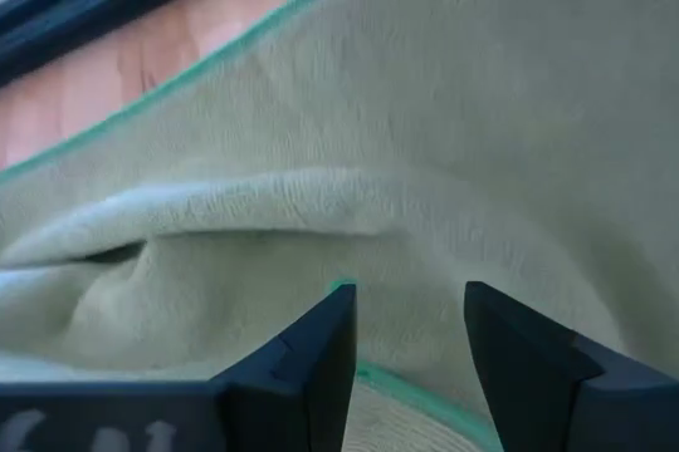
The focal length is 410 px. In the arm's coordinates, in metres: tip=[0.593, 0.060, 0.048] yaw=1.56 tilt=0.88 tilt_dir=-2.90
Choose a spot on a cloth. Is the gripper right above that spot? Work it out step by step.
Cloth: pixel (413, 146)
Spot straight below the gripper: (432, 336)
Offset right in the picture ≈ -0.002 m
Offset up in the picture ≈ 0.080 m
Picture right, in the arm's axes = (cos(yaw), sin(yaw)) = (cos(1.56), sin(1.56)) = (0.011, 1.000)
Picture up, in the arm's axes = (-sin(yaw), cos(yaw)) = (-1.000, 0.011)
Move = offset right × picture right + offset up × picture up = -0.002 × (0.011, 1.000) + 0.080 × (-1.000, 0.011) = (-0.080, -0.001) m
Target = tip + move = (0.593, 0.060) + (-0.080, -0.001) = (0.513, 0.059) m
Length of the move = √((-0.080)² + (-0.001)²) = 0.080 m
Lined up (within 0.02 m)? 0.080 ≥ 0.02, so no
